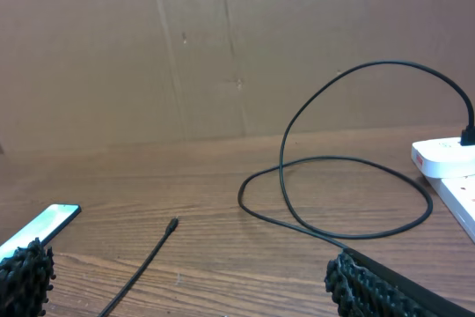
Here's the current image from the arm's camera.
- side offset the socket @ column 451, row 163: Right: 29 centimeters.
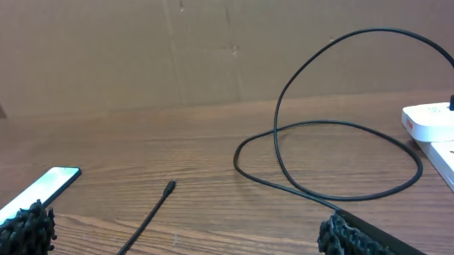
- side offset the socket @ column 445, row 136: Right: 30 centimeters.
